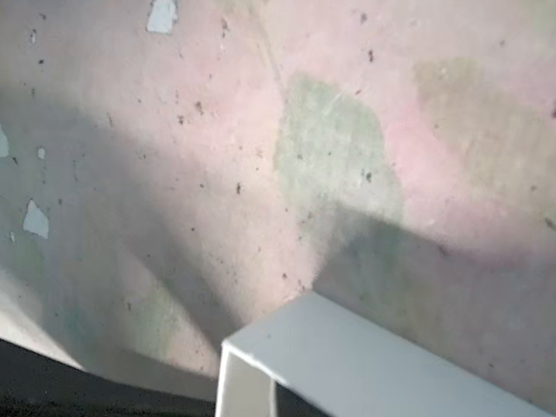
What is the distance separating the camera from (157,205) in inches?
6.16

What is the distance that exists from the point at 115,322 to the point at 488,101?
0.135 m

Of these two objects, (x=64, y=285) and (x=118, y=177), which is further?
(x=64, y=285)

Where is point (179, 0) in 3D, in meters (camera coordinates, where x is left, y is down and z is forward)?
(0.025, -0.051, 0.138)

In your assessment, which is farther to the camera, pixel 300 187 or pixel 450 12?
pixel 300 187

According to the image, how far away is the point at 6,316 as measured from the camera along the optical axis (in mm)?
219

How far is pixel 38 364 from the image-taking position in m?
0.126

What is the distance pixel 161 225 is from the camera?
0.513ft

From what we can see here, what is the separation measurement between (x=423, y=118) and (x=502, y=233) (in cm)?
2.7

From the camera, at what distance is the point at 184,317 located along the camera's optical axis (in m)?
0.158

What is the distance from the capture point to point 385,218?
4.55 inches

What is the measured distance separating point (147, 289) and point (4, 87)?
0.291 ft

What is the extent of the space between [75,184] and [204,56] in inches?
2.74

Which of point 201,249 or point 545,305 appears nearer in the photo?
point 545,305

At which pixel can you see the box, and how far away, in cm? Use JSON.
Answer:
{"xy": [425, 402], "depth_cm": 9.9}

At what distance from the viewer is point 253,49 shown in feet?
0.418

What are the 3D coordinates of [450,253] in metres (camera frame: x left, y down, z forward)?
(-0.036, 0.009, 0.109)

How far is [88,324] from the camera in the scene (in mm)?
187
